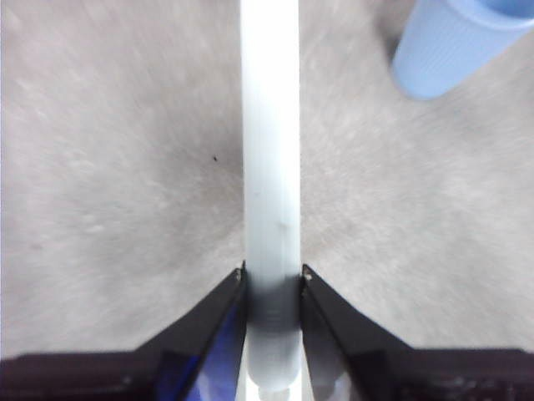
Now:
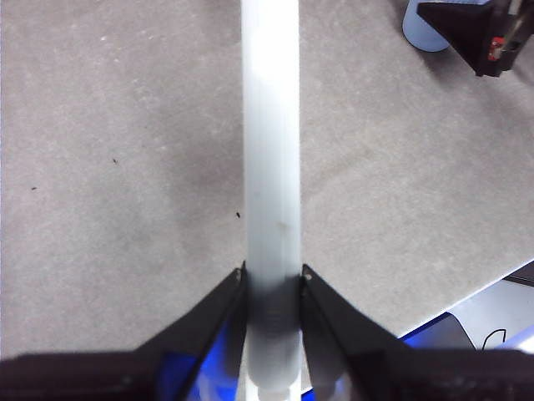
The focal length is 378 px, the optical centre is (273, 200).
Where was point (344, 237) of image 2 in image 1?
hidden
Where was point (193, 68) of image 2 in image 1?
[140, 124]
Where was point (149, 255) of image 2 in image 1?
hidden
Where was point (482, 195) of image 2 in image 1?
[486, 279]
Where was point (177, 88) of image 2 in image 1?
[119, 150]
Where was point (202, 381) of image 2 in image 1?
on the gripper
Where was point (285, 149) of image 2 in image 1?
moved
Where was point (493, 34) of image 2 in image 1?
moved
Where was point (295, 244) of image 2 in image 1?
moved
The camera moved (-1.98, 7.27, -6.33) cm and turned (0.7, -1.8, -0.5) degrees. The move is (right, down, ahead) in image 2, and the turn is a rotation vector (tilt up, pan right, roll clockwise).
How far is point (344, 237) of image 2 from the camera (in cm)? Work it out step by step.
Same point in image 1: hidden, so can't triangulate
Depth ≈ 34.1 cm
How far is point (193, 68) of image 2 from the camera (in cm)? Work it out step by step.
Same point in image 1: (140, 124)
Lens distortion: small
Corrected for the turn = (140, 124) rotated by (-0.7, 1.8, 0.5) degrees = (154, 128)
Parallax in y = 128 − 68 = 60 px
Pixels from centre = 128 − 200 = -72 px
Depth = (focal length × move down − pixels from centre × move ahead) ÷ parallax = (378 × 7.27 − (-72) × (-6.33)) ÷ 60 = (2748.06 − 455.76) ÷ 60 = 2292.3 ÷ 60 = 38.2 cm
